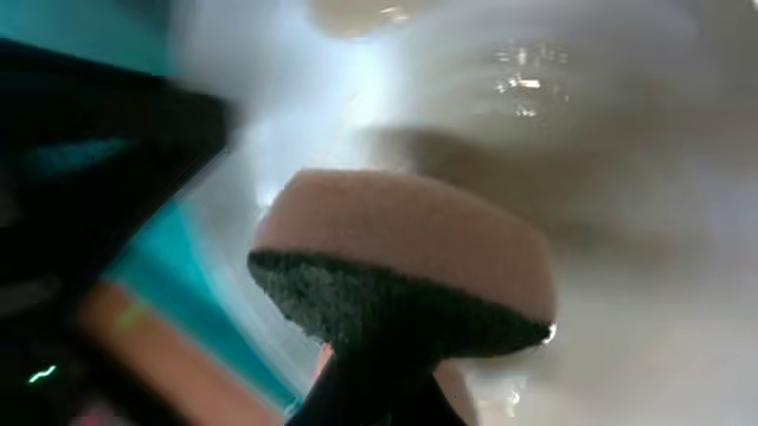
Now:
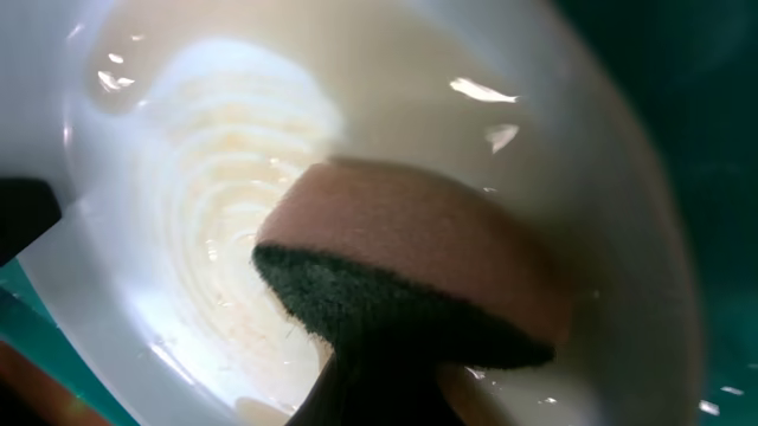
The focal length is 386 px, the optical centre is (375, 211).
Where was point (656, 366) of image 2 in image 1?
out of view
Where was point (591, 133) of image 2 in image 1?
out of view
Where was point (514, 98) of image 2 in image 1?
out of view
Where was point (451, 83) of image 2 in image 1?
out of view
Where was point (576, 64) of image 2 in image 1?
out of view
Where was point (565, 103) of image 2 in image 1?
out of view
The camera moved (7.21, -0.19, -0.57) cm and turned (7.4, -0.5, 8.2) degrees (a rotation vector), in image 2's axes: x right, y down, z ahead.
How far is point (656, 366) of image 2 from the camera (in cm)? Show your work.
In image 1: out of view, so can't triangulate
Depth by eye ≈ 7.4 cm
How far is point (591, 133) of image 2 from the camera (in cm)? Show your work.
In image 1: out of view, so can't triangulate
Depth by eye ≈ 6.3 cm
